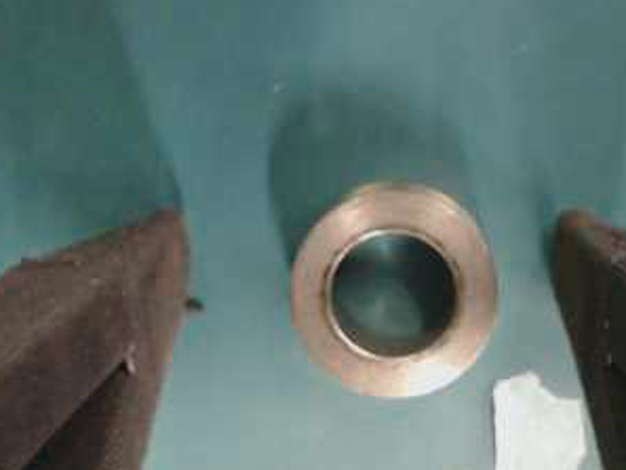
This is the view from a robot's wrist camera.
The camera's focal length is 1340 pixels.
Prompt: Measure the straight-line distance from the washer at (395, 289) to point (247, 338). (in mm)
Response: Estimated: 19 mm.

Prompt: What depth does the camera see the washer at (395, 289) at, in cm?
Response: 16.0 cm.

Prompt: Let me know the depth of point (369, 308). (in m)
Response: About 0.160 m.

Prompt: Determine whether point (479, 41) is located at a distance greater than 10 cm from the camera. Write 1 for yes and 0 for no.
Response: 1

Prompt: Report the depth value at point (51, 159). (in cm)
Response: Maybe 16.2 cm.

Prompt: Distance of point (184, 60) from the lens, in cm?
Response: About 15.9 cm from the camera.

